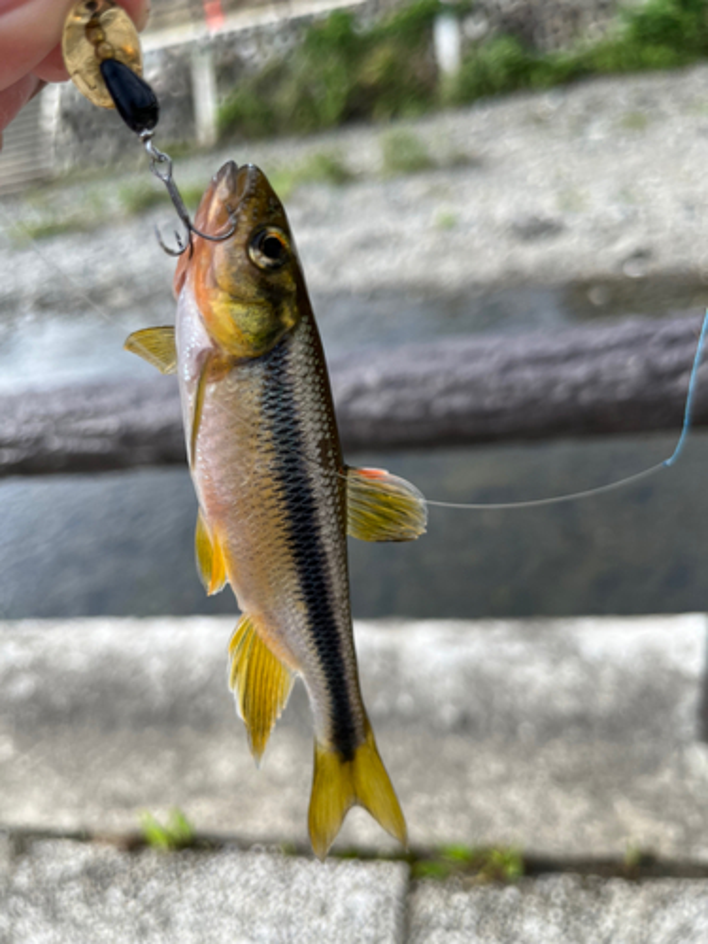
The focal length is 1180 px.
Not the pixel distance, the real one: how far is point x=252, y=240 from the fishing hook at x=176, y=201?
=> Around 1.0 in.
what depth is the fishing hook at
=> Roughly 8.9 in from the viewpoint.
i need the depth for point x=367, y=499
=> The camera is 10.3 in from point x=367, y=499.
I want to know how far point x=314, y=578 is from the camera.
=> Point x=314, y=578 sits about 10.4 in away.
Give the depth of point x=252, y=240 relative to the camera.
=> It's 9.7 in away.
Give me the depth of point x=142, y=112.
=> Depth: 9.3 in.
